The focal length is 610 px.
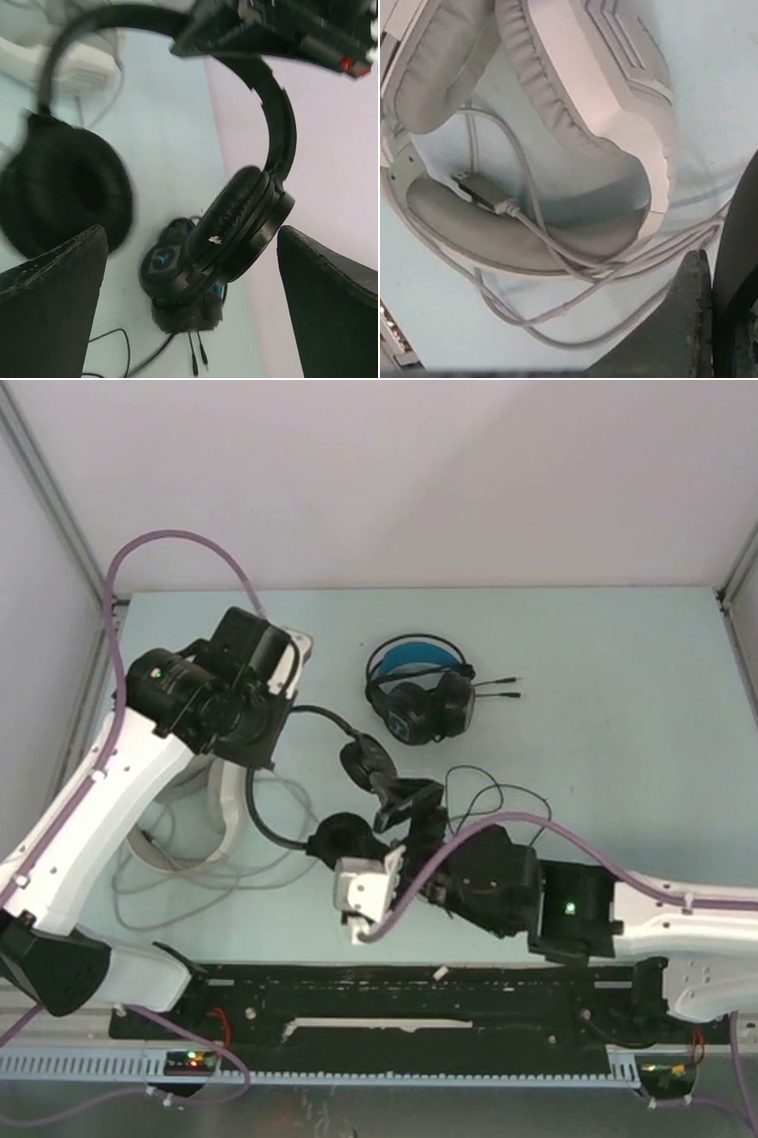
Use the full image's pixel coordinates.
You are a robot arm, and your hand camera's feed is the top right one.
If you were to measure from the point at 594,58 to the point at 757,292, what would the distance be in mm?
208

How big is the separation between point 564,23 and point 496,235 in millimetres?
172

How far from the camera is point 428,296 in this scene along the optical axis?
19.82 inches

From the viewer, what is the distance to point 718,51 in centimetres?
35.3

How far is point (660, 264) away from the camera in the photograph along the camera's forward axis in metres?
0.414

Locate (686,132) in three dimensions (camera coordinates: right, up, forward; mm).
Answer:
(73, 36, 379)

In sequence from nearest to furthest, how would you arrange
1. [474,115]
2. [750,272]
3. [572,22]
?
[750,272], [572,22], [474,115]

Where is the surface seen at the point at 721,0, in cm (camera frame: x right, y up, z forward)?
(8.7, 10.9, 34.2)

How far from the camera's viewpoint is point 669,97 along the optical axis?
1.088 feet

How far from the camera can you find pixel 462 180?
1.421 ft

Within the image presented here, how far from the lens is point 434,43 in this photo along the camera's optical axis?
1.026ft

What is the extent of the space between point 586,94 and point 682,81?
101 millimetres

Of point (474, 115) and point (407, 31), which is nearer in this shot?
point (407, 31)

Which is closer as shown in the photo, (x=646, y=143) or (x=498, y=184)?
(x=646, y=143)

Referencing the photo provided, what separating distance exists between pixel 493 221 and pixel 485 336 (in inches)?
4.93

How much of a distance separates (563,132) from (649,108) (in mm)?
44

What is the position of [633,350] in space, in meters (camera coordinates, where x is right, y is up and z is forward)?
(0.009, -0.023, 0.087)

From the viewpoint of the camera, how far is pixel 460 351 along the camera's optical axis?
514mm

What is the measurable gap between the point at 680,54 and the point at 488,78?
0.414 ft

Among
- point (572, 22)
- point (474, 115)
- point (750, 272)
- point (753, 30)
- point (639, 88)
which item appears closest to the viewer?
point (750, 272)

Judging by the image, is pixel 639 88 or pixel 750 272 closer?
pixel 750 272

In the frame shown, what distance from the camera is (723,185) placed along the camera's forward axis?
38.3 centimetres

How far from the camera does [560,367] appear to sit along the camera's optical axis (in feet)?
1.588
